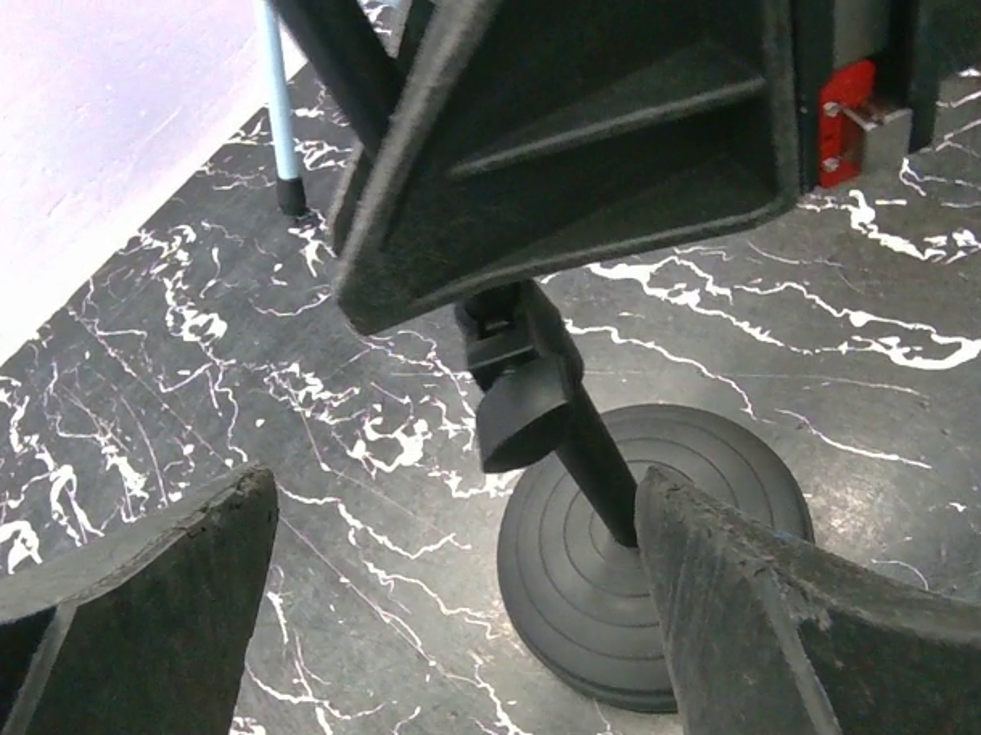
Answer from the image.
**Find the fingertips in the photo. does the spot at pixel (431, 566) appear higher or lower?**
lower

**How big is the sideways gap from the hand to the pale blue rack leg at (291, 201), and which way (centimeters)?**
left: 11.7 cm

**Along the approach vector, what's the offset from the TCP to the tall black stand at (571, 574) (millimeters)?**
approx. 30 mm

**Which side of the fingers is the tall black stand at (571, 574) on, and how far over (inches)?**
right: 1.6 in

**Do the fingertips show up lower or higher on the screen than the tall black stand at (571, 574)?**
higher

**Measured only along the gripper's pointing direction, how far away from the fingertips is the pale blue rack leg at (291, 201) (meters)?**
approx. 0.320 m

